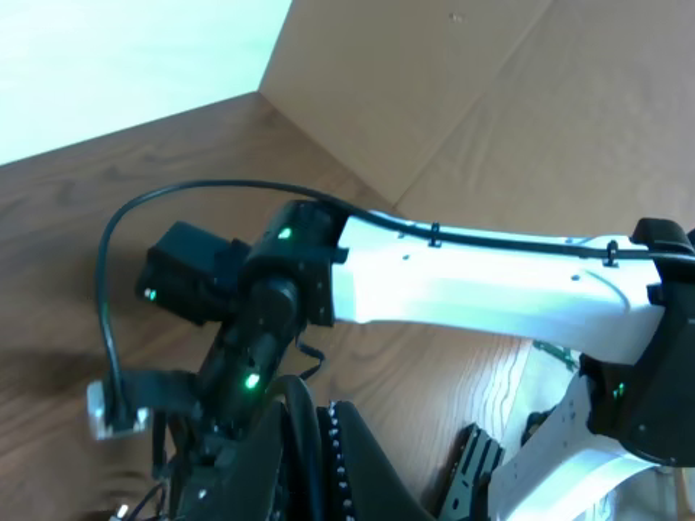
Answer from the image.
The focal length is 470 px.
Taking depth into account, pixel <490, 498> and pixel <546, 261> are 11.7 inches apart.
Taking depth into account, pixel <131, 300> and pixel <7, 469> are 9.0 inches apart.
Taking depth into account, pixel <233, 327> and pixel <71, 327> are 11.9 inches apart.
Comparing pixel <422, 90> with pixel <7, 469>, the nearer to the camera is pixel <7, 469>.
The z-distance from the camera to pixel <131, 300> is 23.0 inches.
Between pixel <71, 327> and pixel <546, 261>, the one closer to the camera is pixel <546, 261>.
